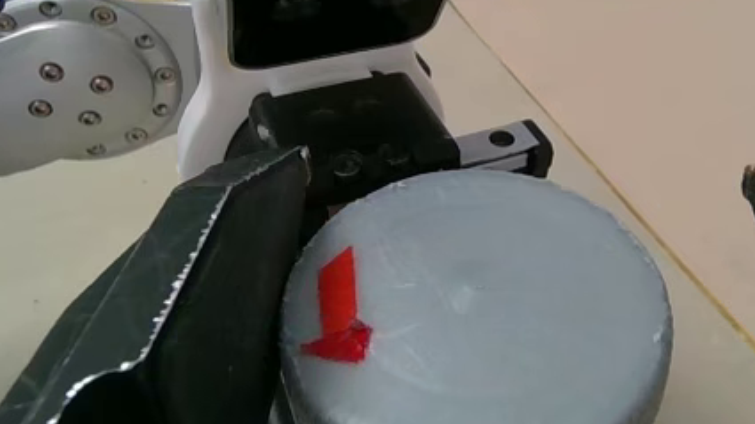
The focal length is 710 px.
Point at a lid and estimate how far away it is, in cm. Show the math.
Location: (480, 337)
Edge pixels: (282, 304), (669, 371)
Apparent size = √((669 - 282)² + (371 - 304)²) = 393 px
Actual size ≈ 4.4 cm
Distance = focal length · actual size / apparent size = 710 · 4.4 / 393 = 7.9 cm
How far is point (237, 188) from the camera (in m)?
0.076
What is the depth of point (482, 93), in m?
0.512
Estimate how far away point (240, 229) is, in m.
0.073
